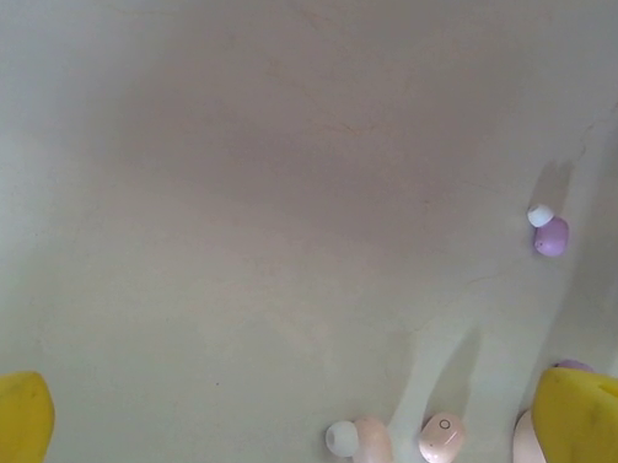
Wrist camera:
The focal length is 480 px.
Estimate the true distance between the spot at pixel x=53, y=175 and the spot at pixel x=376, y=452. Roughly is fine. 6 in
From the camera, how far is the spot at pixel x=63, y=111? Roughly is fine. 6 in
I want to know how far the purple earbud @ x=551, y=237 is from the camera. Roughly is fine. 10 in
